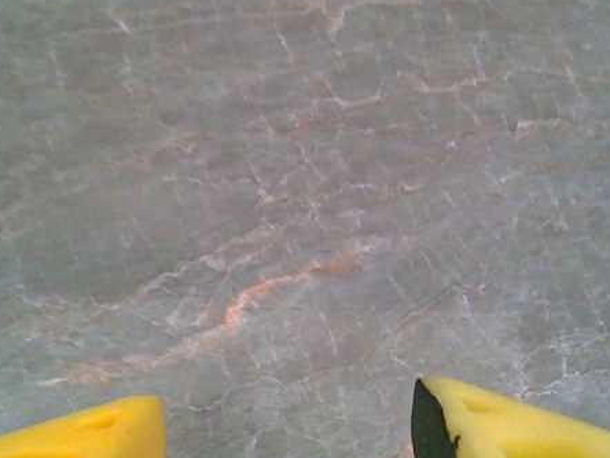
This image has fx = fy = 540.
Between the spot at pixel (x=412, y=244) and the spot at pixel (x=580, y=350), how far is it in cm? A rough figure will do.
The distance from the spot at pixel (x=580, y=350) to the spot at pixel (x=412, y=244) is 11 centimetres.
what is distance between the spot at pixel (x=217, y=288) and the spot at pixel (x=165, y=88)
Measure in cm. A rough figure will do.
The spot at pixel (x=217, y=288) and the spot at pixel (x=165, y=88) sit about 12 centimetres from each other.
Now find how far the spot at pixel (x=590, y=255) is from the spot at pixel (x=330, y=178). Measure in cm. A rough figure will do.
In the real scene, the spot at pixel (x=330, y=178) and the spot at pixel (x=590, y=255) are separated by 16 centimetres, point to point.
